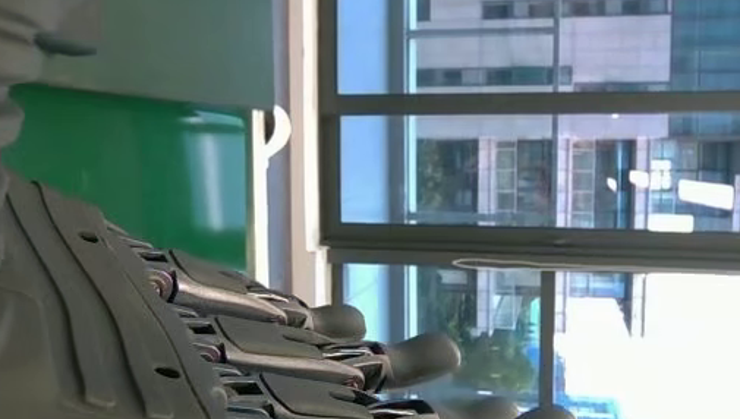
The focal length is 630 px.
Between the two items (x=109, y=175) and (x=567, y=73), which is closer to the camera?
(x=109, y=175)

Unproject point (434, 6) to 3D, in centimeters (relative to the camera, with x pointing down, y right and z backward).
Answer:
(-76.3, 24.7, -236.1)

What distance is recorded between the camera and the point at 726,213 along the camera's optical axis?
2103 millimetres

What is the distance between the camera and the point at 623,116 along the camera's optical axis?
219.4cm

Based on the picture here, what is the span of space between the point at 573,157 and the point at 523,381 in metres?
0.864

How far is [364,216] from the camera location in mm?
2473

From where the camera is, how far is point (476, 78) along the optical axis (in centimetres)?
234.1

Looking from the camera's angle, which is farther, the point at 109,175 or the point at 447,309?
the point at 447,309

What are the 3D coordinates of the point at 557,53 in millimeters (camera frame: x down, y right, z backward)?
(-570, 687, -2247)

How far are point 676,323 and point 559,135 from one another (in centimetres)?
79.9

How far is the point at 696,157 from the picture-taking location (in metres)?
2.127

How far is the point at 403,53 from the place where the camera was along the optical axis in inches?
94.52

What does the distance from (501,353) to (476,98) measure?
96.8cm

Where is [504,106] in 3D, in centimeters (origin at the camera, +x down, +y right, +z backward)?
(-38.3, 50.3, -230.5)

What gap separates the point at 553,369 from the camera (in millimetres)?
2307

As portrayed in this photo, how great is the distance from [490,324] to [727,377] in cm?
86.5

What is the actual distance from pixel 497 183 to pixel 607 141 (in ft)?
1.402

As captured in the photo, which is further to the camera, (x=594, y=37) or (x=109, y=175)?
(x=594, y=37)

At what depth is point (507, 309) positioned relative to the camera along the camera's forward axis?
235.3cm

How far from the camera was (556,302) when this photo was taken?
7.524ft

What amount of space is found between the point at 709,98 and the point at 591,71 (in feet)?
1.381
